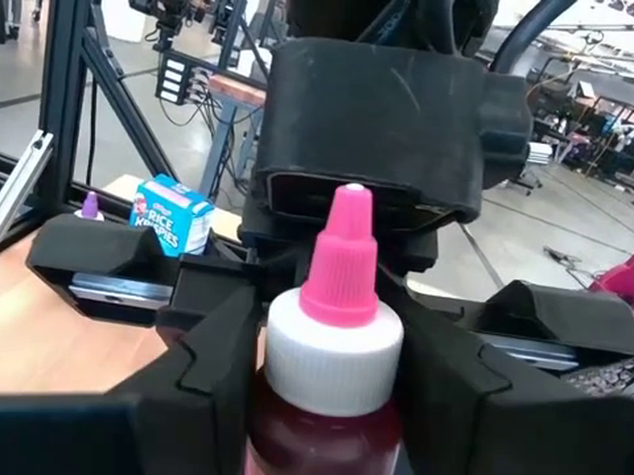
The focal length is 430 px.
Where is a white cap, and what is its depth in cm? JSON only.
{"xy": [330, 363], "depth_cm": 7.8}
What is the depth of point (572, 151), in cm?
483.7
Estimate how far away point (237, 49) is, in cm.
185.9
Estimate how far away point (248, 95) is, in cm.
170.3
